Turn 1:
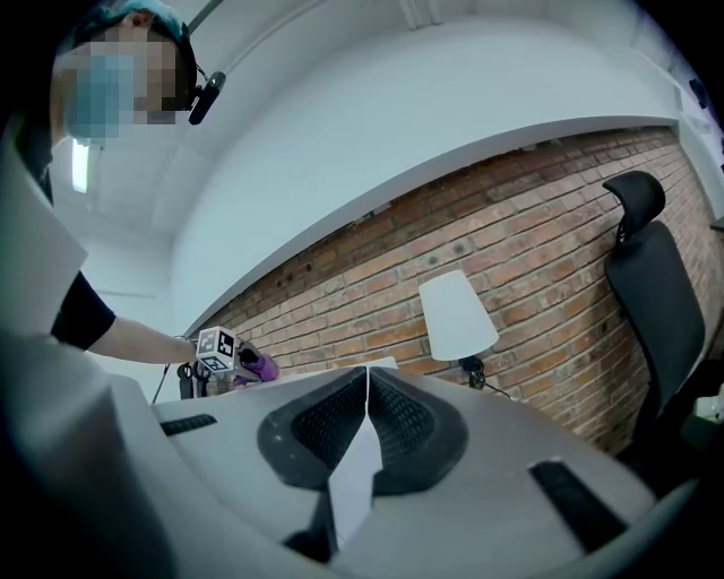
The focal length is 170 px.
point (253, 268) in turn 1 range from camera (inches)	25.2
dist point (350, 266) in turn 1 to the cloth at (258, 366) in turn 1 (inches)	17.0
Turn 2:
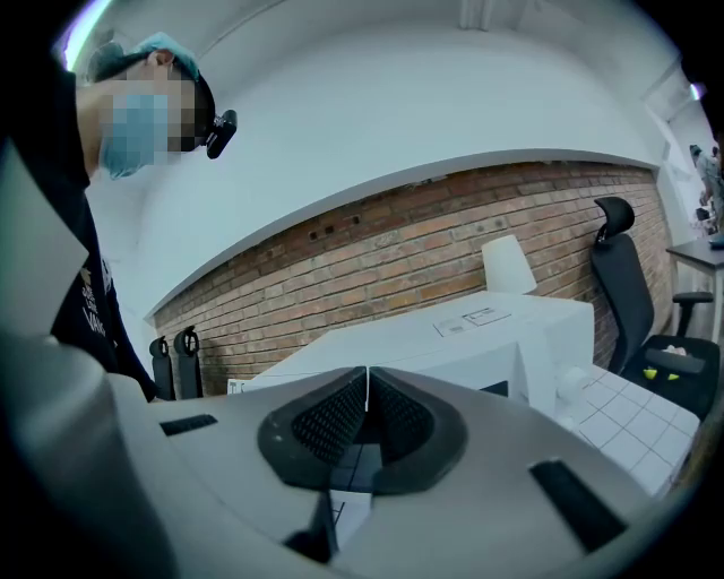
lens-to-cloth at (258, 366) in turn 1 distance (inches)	16.0
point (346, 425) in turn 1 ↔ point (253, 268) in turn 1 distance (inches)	28.9
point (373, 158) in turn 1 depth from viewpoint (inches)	17.5
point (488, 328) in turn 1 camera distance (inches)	11.8
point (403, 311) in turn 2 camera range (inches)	24.2
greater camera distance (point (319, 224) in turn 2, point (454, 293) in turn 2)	point (319, 224) in turn 2
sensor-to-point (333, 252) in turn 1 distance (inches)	25.2
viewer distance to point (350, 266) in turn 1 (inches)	23.9
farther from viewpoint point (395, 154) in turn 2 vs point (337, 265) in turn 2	point (337, 265) in turn 2
